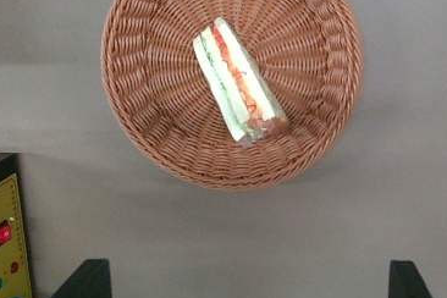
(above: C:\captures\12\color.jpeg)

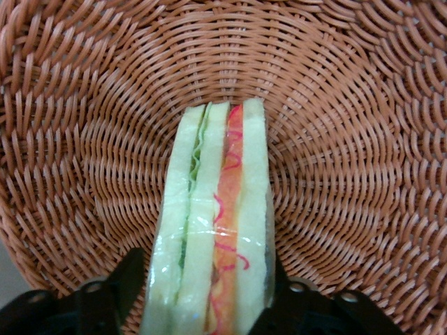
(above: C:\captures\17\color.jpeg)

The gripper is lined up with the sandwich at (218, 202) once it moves 1 centimeter to the right and 4 centimeters up.
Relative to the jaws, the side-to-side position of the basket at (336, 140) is 8 centimeters to the right.
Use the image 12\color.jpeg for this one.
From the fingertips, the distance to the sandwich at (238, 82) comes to 34 centimeters.
